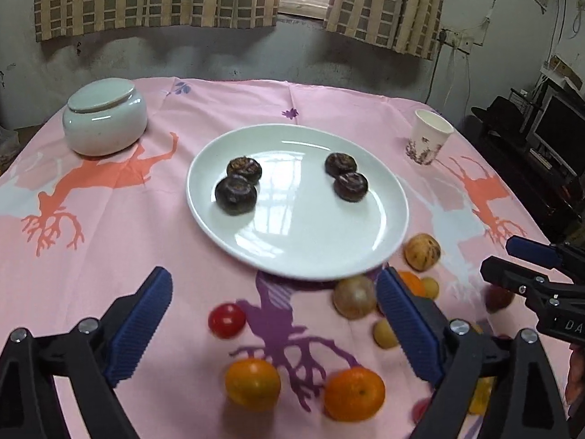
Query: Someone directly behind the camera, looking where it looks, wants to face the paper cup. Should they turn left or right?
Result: right
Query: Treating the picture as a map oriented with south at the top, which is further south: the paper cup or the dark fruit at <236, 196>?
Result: the paper cup
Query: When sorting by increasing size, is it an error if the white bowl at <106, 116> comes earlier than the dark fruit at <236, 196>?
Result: yes
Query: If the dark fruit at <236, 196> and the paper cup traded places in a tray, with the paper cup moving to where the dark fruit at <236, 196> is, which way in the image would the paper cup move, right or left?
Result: left
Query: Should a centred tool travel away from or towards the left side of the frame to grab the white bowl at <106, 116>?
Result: towards
